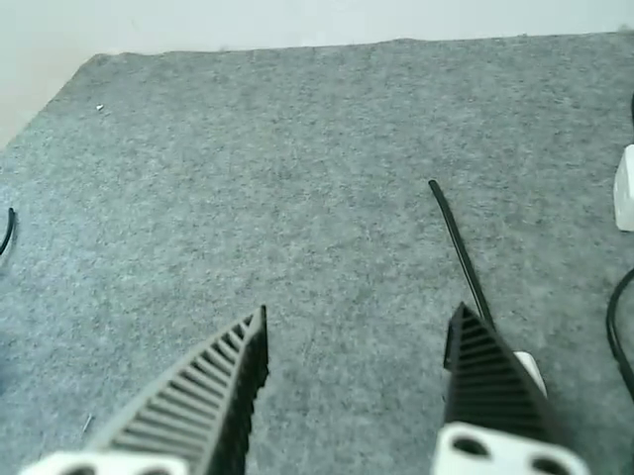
What's the depth of pixel column 465, row 107 in this frame? Give it in inches. 13.8
What's the depth of pixel column 469, row 140 in this frame? Give it in inches. 12.9
What's the depth of pixel column 371, row 459 in this frame? Give it in inches. 8.2
What's the depth of pixel column 338, row 56 in this frame? Give it in inches. 16.8
